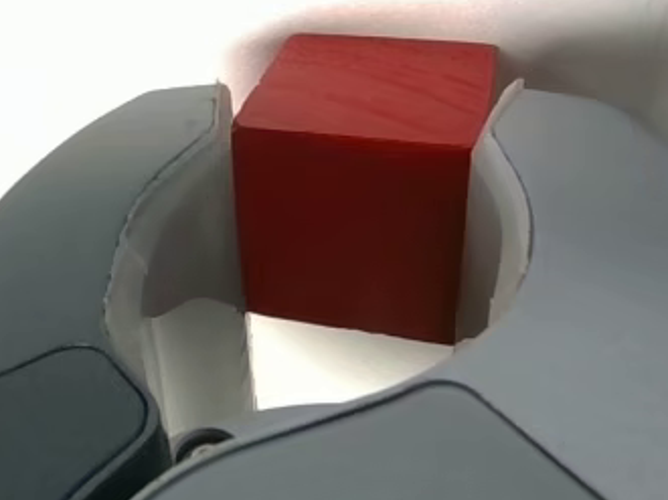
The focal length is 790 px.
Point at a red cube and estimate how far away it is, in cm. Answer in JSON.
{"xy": [355, 134], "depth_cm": 11.4}
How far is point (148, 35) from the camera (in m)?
0.167
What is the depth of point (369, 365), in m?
0.199
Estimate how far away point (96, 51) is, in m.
0.173
